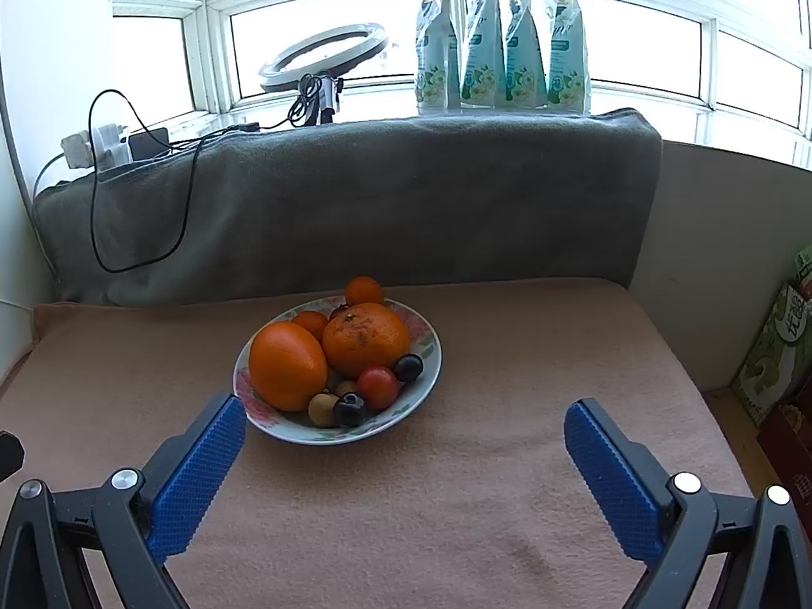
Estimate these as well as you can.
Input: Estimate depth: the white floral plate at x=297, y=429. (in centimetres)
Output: About 26.8 centimetres.
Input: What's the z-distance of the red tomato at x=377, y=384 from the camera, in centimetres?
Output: 27.7 centimetres.
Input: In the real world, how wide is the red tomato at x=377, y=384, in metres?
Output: 0.029 metres wide.
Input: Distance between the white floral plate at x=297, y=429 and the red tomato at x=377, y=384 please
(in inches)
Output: Just about 2.8 inches.
